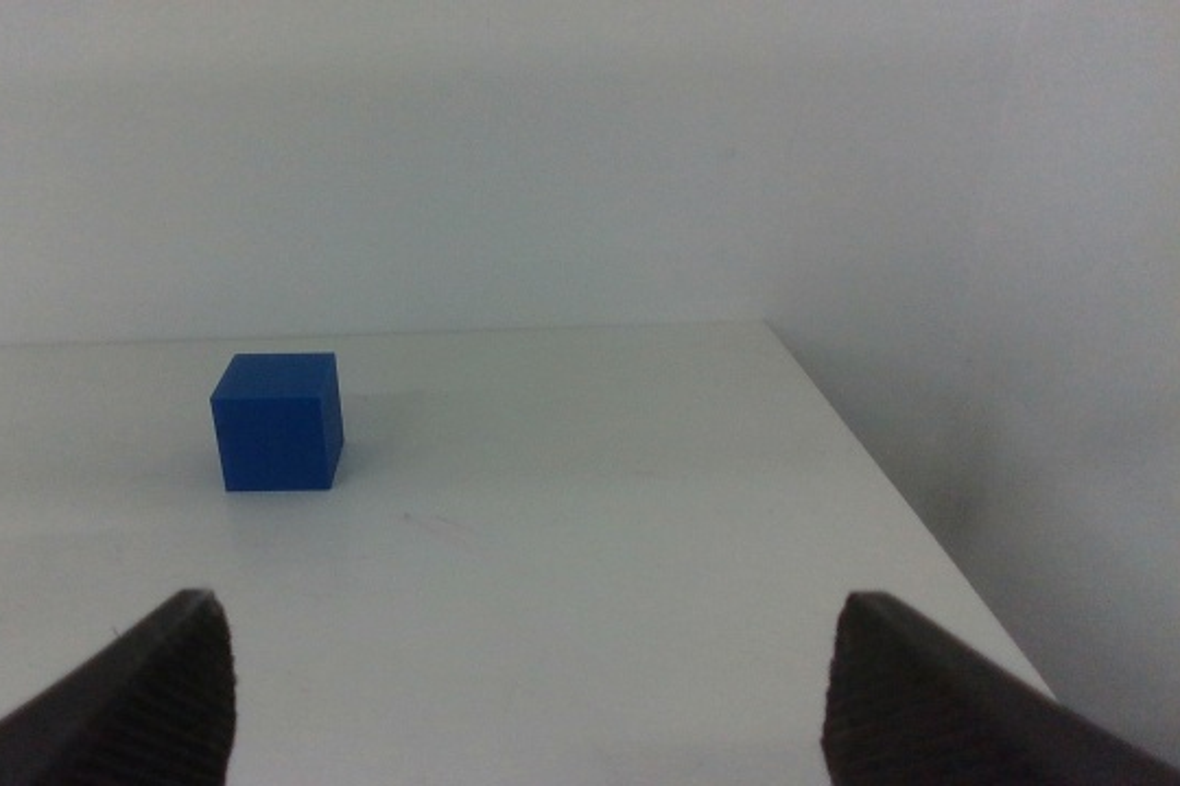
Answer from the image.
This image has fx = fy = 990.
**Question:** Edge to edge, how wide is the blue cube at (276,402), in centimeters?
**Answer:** 6.1 cm

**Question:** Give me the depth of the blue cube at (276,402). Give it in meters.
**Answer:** 0.454 m

